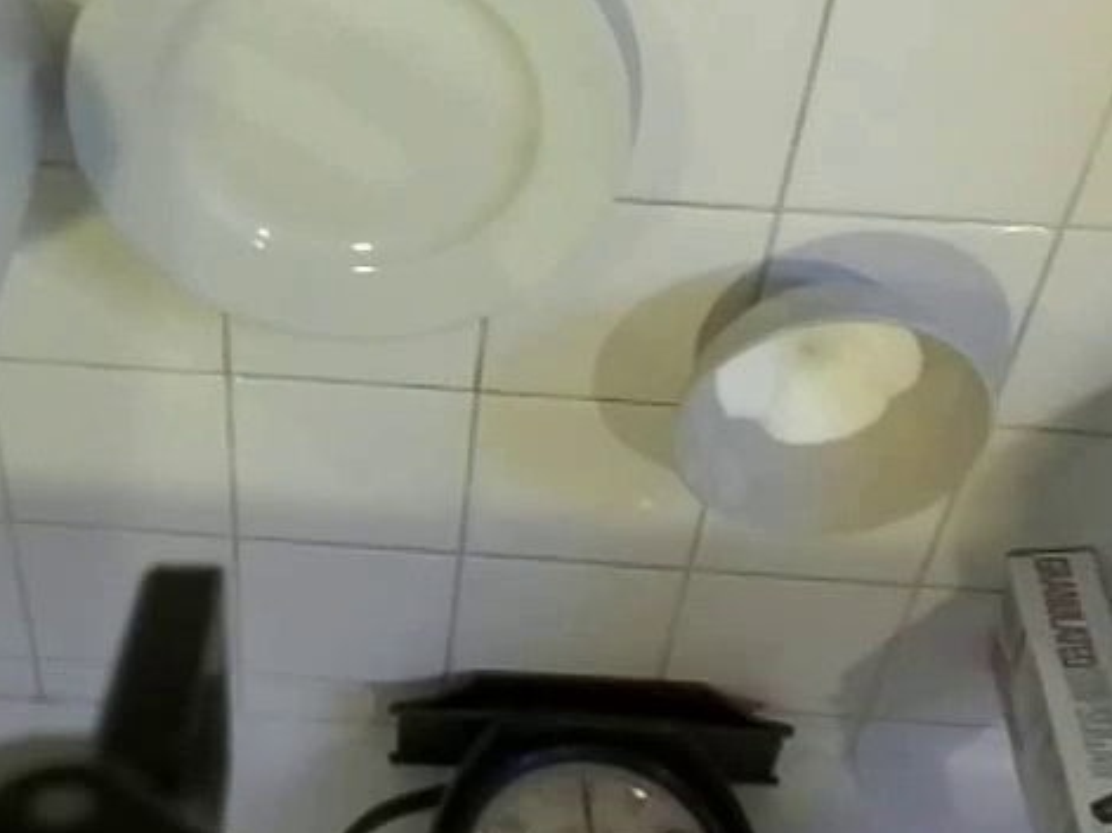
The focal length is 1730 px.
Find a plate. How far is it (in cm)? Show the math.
Pixel: (341, 71)
Edge pixels: (69, 107), (633, 107)
Size in pixels = 633 − 69 = 564 px
Actual size ≈ 21.1 cm
Distance from the camera = focal length × actual size ÷ size in pixels = 1730 × 21.1 ÷ 564 = 64.7 cm
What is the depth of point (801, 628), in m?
0.880
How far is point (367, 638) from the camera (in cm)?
91.8
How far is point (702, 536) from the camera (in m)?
0.836
